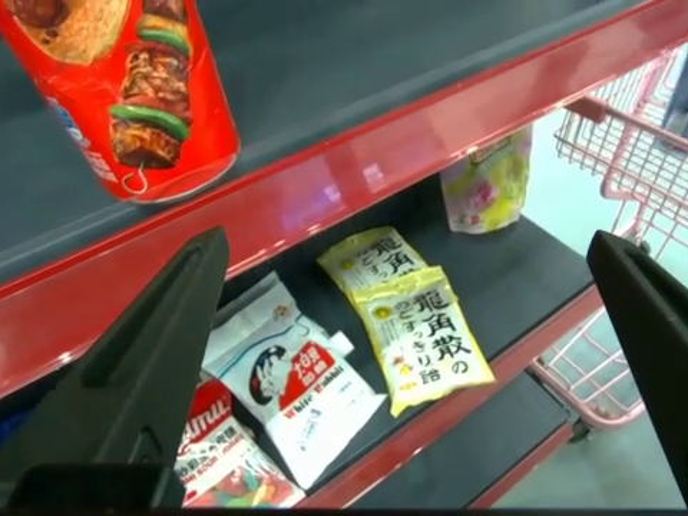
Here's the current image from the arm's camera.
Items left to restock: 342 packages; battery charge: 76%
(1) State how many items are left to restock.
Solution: 342 packages
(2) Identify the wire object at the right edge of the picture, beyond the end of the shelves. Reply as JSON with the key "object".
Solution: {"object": "pink shopping cart"}
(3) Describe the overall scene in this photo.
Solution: A store-style shelving unit with dark shelves and red edges holds several packaged snacks or candies, including white, yellow and red bags, with a red package showing skewered food on the upper shelf. A pink wire shopping cart stands to the right on a pale floor. Dark gripper fingers reach in from the left and right sides of the view.
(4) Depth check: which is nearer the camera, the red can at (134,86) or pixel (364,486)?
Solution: the red can at (134,86)
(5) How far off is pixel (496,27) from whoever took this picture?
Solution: approx. 30 cm
